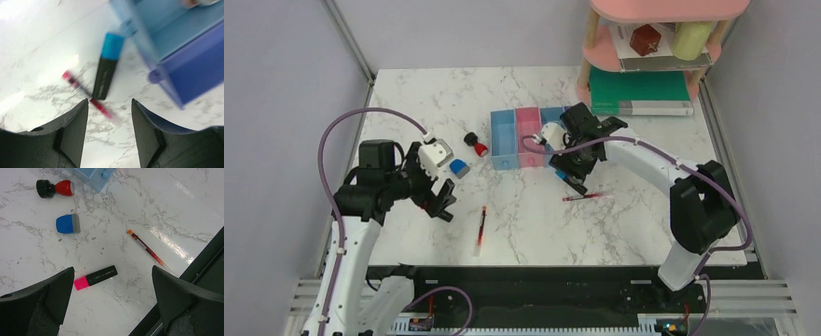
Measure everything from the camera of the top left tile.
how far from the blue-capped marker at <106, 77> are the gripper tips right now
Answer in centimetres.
6.7 centimetres
